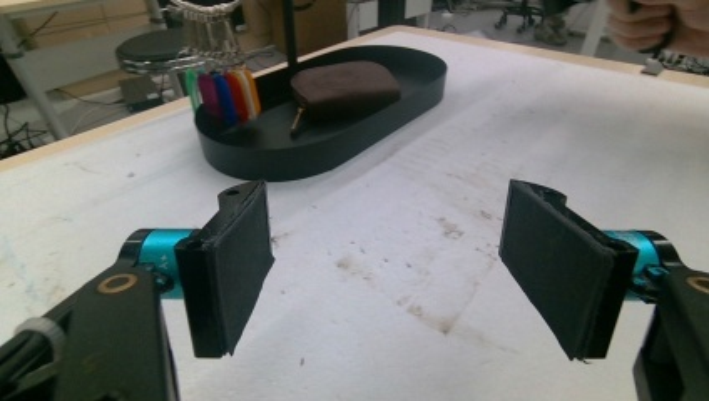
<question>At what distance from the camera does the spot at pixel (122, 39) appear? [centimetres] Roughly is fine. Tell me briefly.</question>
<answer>Depth: 156 cm.</answer>
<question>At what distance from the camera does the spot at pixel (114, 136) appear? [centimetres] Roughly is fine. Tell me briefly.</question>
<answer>Depth: 36 cm.</answer>
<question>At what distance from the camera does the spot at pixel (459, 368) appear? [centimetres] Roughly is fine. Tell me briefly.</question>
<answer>Depth: 17 cm.</answer>
